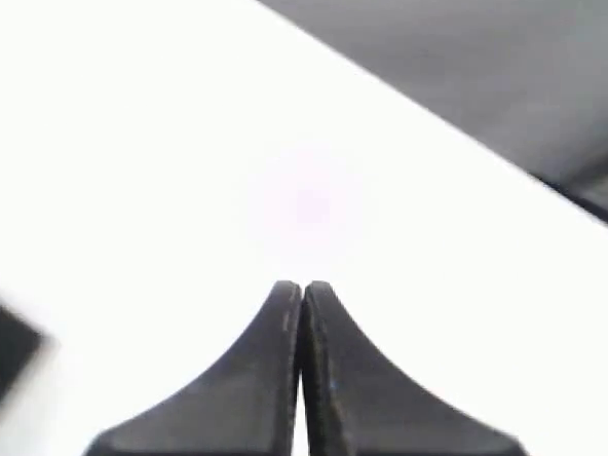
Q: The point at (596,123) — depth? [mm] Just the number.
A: 842
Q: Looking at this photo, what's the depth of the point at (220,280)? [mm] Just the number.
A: 367
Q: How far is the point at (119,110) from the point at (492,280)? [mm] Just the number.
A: 321
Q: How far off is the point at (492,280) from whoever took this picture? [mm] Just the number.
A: 413
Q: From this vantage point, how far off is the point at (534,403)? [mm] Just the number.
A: 389
